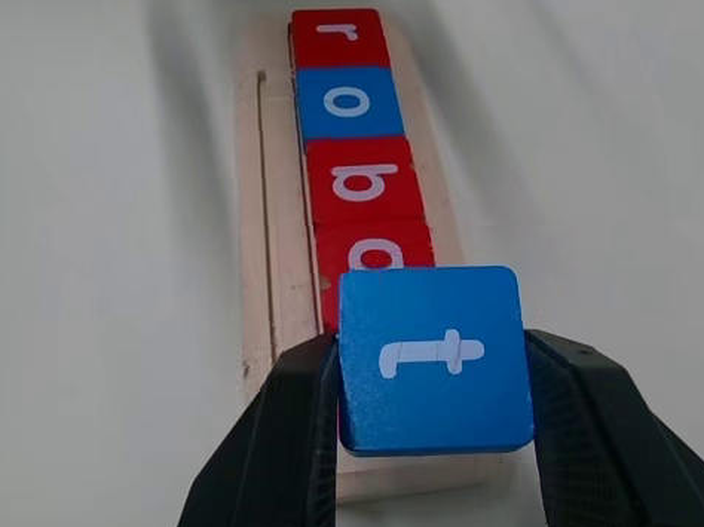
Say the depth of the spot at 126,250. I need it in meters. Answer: Around 0.166 m
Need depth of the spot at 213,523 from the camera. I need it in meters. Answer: Around 0.060 m
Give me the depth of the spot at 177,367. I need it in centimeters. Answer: Around 14.9 cm
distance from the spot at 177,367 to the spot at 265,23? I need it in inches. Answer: Around 5.0 in
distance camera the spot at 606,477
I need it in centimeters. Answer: Around 6.3 cm
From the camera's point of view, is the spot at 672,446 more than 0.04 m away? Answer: Yes
